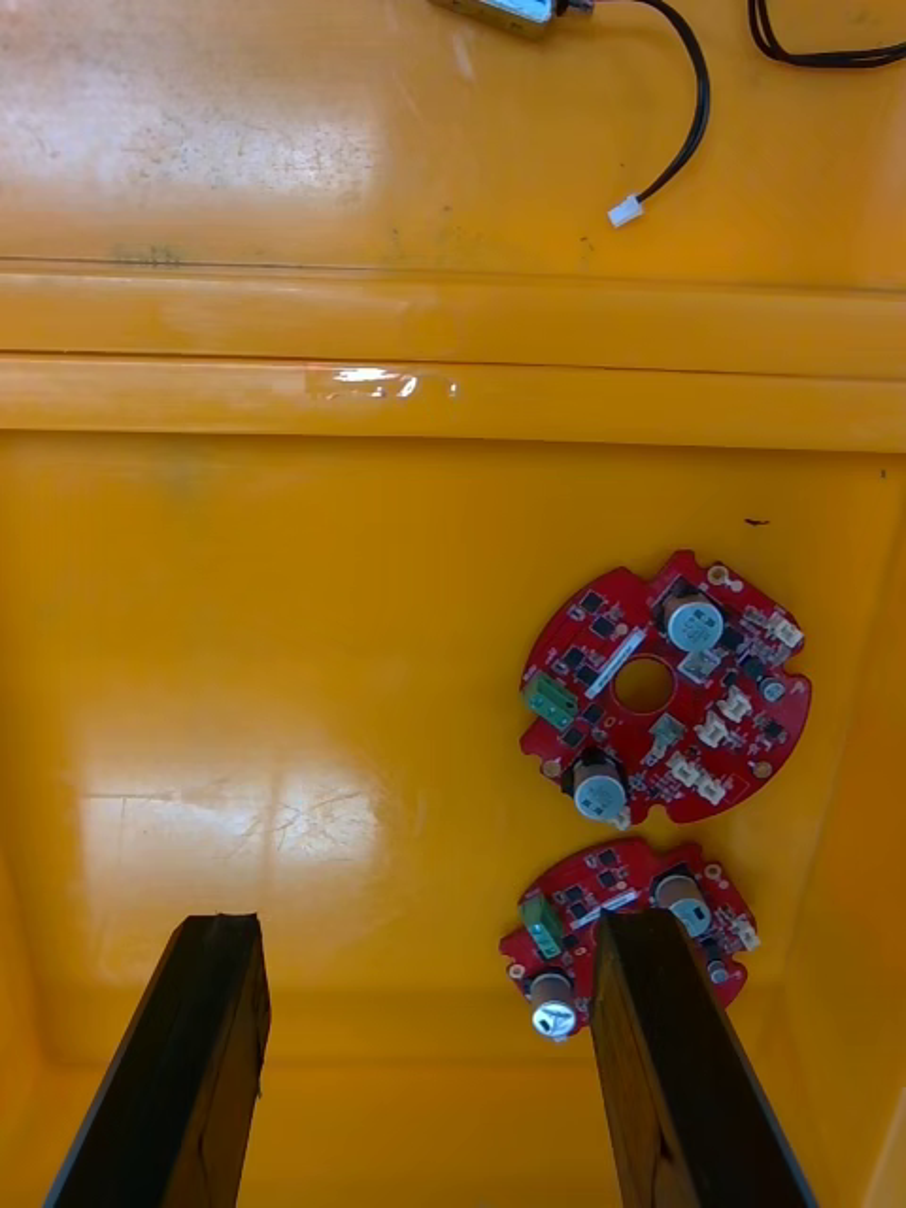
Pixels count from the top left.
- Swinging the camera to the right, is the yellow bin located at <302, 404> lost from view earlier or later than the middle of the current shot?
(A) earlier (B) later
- A
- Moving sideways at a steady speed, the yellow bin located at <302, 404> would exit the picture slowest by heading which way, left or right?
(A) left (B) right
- B
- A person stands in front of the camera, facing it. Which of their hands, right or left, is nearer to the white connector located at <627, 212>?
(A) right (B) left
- B
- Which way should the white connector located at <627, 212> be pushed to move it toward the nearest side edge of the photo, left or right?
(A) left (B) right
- B
